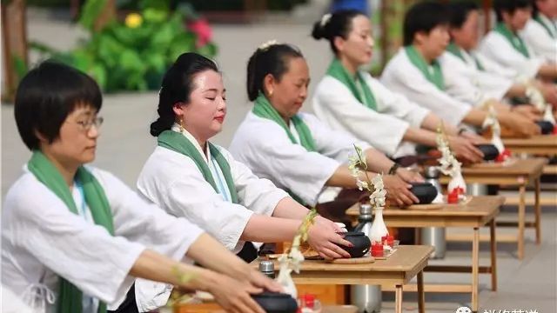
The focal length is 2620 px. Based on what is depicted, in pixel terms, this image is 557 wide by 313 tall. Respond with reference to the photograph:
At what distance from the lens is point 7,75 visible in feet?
81.3

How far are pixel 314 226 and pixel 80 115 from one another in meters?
1.91

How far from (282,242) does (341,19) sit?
4375 mm

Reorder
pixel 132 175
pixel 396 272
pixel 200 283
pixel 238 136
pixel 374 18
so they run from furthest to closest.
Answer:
pixel 374 18 > pixel 132 175 > pixel 238 136 > pixel 396 272 > pixel 200 283

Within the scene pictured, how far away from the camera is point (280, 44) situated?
11.4 m

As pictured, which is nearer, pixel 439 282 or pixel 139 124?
pixel 439 282

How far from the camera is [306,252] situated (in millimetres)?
9542

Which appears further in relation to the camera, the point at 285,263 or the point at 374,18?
the point at 374,18

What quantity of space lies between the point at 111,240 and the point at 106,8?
20.1 metres

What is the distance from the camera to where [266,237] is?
9281mm

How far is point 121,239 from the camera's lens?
728cm

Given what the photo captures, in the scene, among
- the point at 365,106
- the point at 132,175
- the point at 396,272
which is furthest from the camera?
the point at 132,175

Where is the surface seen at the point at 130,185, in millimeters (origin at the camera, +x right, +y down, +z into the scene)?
(-968, 190, 17105)

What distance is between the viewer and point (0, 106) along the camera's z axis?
2411cm

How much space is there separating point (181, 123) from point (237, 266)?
1.99 meters

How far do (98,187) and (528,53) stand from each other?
494 inches

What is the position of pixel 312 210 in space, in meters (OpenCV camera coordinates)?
(0.12, 0.19, 8.92)

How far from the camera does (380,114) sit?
45.8ft

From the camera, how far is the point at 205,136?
9420 millimetres

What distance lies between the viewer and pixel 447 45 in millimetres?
17020

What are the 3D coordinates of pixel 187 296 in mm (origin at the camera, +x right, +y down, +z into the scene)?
(-268, 414, 7721)

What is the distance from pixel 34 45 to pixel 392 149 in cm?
1108

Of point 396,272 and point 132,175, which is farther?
point 132,175
